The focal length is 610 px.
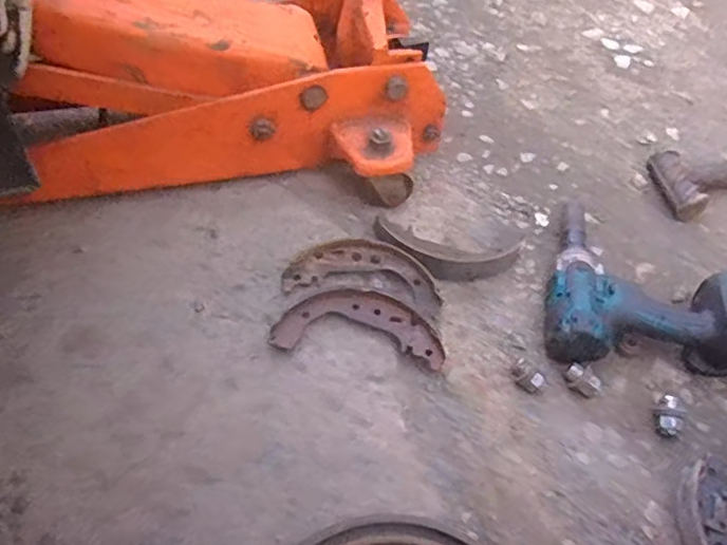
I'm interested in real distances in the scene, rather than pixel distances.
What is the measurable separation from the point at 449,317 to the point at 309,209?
21.6 centimetres

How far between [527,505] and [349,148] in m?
0.414

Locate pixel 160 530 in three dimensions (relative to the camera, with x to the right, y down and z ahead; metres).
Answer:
(-0.174, 0.221, 0.521)

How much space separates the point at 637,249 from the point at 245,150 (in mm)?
487

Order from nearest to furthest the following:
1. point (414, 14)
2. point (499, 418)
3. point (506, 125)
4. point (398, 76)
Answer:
point (499, 418) → point (398, 76) → point (506, 125) → point (414, 14)

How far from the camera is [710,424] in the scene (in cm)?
60.7

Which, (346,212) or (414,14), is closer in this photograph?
(346,212)

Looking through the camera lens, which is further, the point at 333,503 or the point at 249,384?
the point at 249,384

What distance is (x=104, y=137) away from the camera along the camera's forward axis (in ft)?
2.168

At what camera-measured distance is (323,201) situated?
749mm

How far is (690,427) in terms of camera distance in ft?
1.983

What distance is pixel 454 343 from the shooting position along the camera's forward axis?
64.5 centimetres

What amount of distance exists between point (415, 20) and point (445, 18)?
0.052 metres

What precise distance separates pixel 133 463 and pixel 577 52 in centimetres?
86.2

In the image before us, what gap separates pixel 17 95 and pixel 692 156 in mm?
823

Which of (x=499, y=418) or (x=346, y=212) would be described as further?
(x=346, y=212)

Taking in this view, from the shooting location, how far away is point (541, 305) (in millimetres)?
688

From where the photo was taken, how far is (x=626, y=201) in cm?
79.5

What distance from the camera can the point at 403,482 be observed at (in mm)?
549

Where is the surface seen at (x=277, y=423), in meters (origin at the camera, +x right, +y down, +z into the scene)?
(-0.082, 0.143, 0.580)

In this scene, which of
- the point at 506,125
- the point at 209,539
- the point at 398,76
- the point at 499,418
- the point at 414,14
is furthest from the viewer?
the point at 414,14

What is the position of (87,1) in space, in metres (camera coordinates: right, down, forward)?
(-0.271, -0.266, 0.599)

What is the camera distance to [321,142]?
714mm
